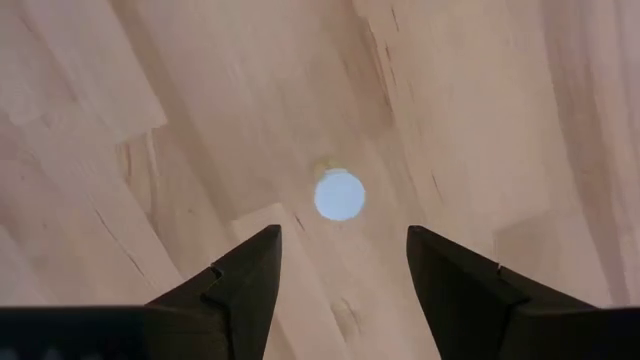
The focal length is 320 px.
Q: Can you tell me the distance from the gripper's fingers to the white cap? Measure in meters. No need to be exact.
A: 0.06 meters, roughly.
